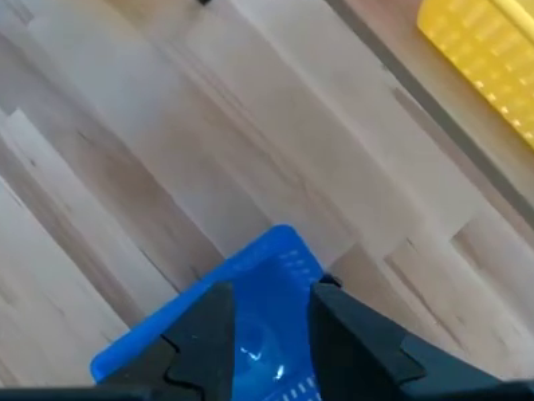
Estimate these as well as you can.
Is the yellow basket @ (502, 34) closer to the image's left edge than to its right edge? No
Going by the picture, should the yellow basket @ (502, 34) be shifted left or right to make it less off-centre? Left
